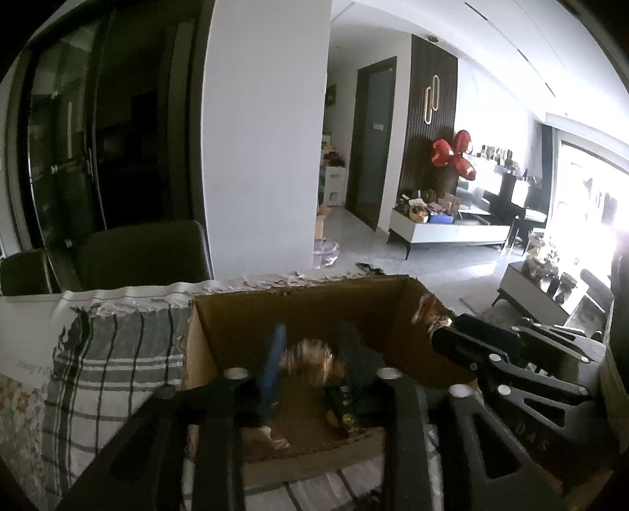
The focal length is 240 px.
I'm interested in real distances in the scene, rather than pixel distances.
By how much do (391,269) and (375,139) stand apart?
1.672 metres

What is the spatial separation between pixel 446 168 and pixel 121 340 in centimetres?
270.9

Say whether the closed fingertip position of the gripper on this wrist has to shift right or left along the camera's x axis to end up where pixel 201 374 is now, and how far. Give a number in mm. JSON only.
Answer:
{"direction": "left", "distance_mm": 90}

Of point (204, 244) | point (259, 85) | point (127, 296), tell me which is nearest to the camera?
point (127, 296)

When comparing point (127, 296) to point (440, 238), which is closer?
point (127, 296)

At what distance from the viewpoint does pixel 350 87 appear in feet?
8.977

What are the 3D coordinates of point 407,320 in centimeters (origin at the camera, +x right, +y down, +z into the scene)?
(11.3, 6.4, 26.7)

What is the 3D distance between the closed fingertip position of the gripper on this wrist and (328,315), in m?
0.123

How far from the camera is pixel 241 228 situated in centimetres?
122.8

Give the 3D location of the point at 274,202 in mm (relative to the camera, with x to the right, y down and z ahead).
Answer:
(-193, -337, 1212)

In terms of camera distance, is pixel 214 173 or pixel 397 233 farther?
pixel 397 233

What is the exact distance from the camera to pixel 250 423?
6.5 cm

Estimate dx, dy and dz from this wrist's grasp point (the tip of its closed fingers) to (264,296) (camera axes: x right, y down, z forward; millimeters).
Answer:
(-43, -8, 87)

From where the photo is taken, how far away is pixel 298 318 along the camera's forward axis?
0.242 metres

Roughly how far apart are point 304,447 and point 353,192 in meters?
3.364

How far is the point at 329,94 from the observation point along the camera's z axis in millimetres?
3327

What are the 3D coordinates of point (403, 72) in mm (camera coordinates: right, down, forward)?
(906, -1930, 1676)

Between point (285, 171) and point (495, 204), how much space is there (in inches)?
125.93

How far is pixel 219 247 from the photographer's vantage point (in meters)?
1.242

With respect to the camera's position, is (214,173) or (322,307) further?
(214,173)

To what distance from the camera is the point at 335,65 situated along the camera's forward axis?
2.754 metres

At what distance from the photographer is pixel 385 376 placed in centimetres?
7.4

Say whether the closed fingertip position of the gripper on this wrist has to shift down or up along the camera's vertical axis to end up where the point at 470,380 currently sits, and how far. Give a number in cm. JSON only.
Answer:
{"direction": "down", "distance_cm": 6.7}

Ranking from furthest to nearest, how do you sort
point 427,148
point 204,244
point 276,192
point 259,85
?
point 427,148 → point 276,192 → point 259,85 → point 204,244

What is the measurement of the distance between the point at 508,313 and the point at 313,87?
2189 mm

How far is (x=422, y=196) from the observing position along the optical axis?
2214mm

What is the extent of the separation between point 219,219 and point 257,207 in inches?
8.04
